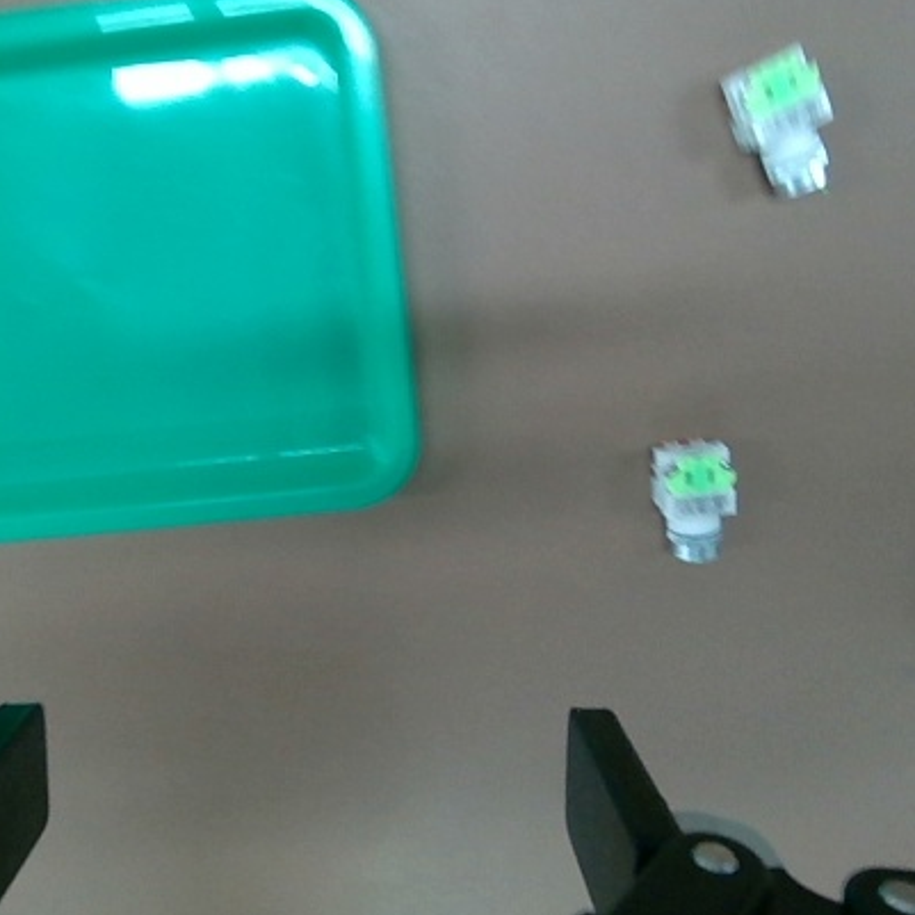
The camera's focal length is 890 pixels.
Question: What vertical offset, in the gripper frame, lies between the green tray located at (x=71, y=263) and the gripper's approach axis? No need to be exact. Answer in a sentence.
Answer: Relative to where the jaws point in the wrist view, the green tray located at (x=71, y=263) is 10 cm up.

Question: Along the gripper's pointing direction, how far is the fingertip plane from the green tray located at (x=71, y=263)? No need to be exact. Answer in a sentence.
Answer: The approach-axis offset between the TCP and the green tray located at (x=71, y=263) is 32 cm.

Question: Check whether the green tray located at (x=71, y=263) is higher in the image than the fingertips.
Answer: Yes.

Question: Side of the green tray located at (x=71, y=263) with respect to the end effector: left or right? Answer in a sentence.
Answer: Horizontally, the green tray located at (x=71, y=263) is offset from the gripper to the left.

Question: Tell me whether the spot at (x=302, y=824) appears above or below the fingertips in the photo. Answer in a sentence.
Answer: In the photo, the spot at (x=302, y=824) is below the fingertips.

